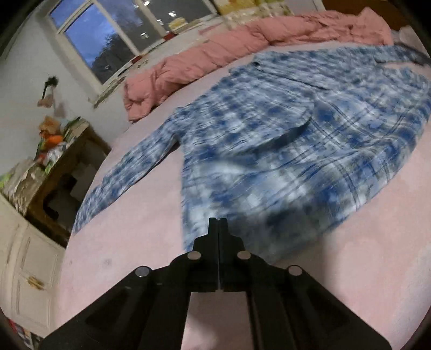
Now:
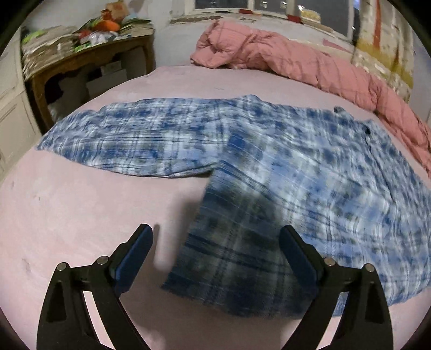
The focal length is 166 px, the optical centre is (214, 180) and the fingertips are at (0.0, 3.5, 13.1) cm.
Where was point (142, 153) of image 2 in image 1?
[143, 166]
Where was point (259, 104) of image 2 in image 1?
[183, 109]
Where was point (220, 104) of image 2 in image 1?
[163, 125]
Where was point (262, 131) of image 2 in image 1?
[189, 118]
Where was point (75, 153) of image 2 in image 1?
[108, 199]
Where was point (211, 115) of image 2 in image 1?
[163, 132]
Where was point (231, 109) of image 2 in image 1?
[170, 122]
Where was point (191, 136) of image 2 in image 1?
[159, 144]
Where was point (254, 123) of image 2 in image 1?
[185, 118]
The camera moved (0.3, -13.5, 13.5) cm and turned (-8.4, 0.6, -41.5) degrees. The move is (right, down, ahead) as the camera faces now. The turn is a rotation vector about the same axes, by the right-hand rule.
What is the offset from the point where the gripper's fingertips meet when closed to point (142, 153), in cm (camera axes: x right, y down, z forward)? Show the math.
Same point in image 1: (143, 166)
Lens distortion: too large to triangulate
Depth ≈ 17.7 cm
Right of the camera ≈ -8.3 cm
Down from the camera ≈ -3.0 cm
From the fingertips = (right, down, depth) - fingertips = (-8.3, -3.0, 17.7) - (0.0, 3.5, 13.1) = (-8.3, -6.5, 4.6) cm
Between the fingers? no
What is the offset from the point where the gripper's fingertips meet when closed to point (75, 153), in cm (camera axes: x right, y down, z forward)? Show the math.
Same point in image 1: (108, 199)
Lens distortion: too large to triangulate
Depth ≈ 18.0 cm
Right of the camera ≈ -20.6 cm
Down from the camera ≈ -4.0 cm
From the fingertips = (right, down, depth) - fingertips = (-20.6, -4.0, 18.0) - (0.0, 3.5, 13.1) = (-20.6, -7.5, 4.9) cm
Between the fingers? no
